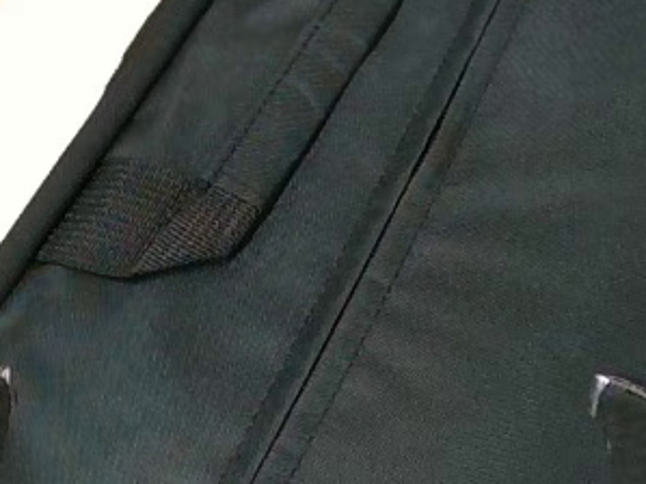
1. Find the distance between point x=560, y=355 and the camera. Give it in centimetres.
22.2
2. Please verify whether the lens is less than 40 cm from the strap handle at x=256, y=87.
yes
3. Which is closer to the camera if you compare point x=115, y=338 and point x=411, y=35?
point x=115, y=338
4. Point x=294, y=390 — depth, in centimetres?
21.2
